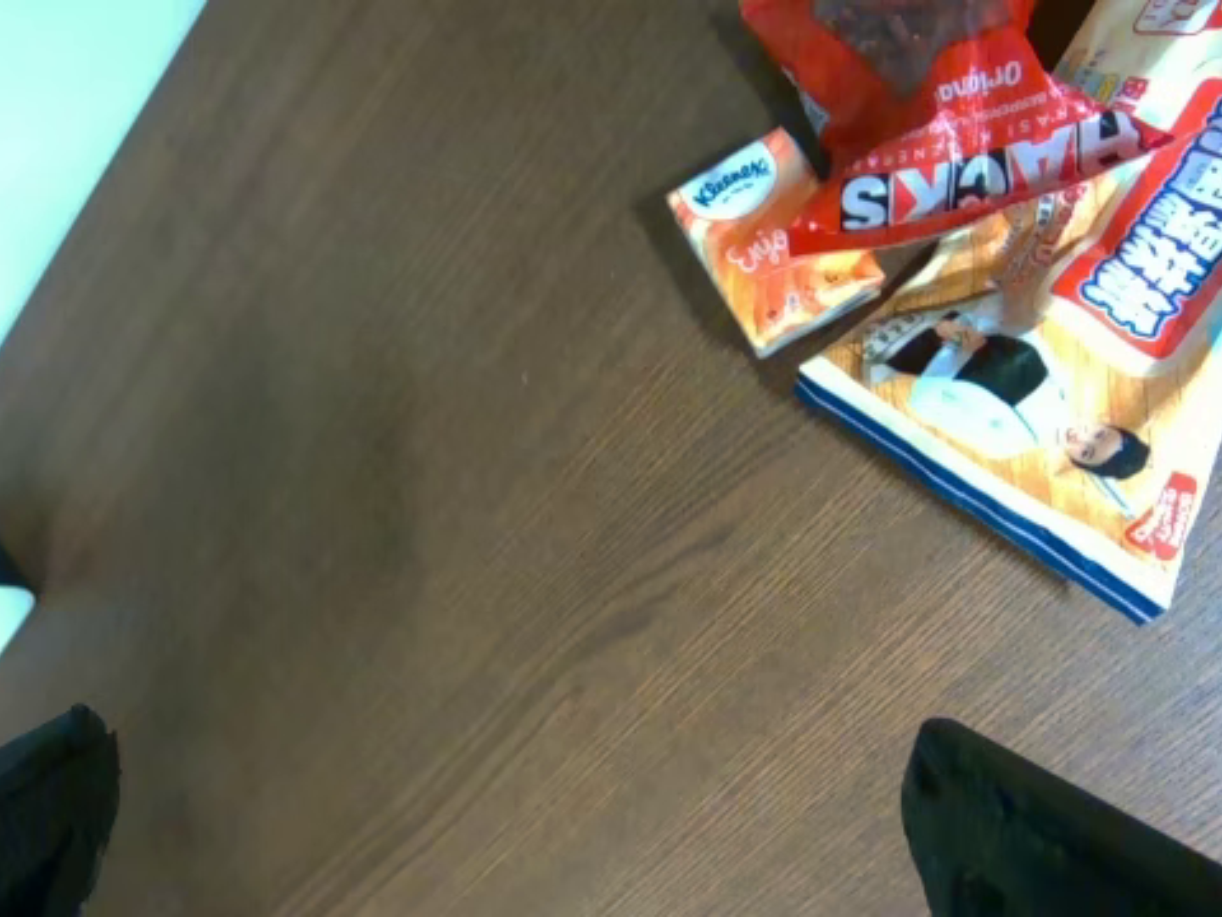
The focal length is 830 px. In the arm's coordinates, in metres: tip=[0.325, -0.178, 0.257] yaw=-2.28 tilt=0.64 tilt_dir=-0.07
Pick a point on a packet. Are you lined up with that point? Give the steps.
Packet: at (737, 205)
Going straight down, the gripper lands at: (770, 586)
Error right in the image ≈ -0.007 m
Error up in the image ≈ 0.149 m
Image right, in the arm's axes = (cos(yaw), sin(yaw)) = (cos(-2.28), sin(-2.28)) = (-0.651, -0.759)
Image up, in the arm's axes = (-sin(yaw), cos(yaw)) = (0.759, -0.651)
Move = error right * image right + error up * image up = -0.007 * (-0.651, -0.759) + 0.149 * (0.759, -0.651) = (0.118, -0.092) m
Goal = tip + move = (0.325, -0.178) + (0.118, -0.092) = (0.443, -0.270) m
Distance to move = sqrt(0.118^2 + (-0.092)^2) = 0.150 m
Lined up (within 0.02 m)? 0.150 >= 0.02, so no
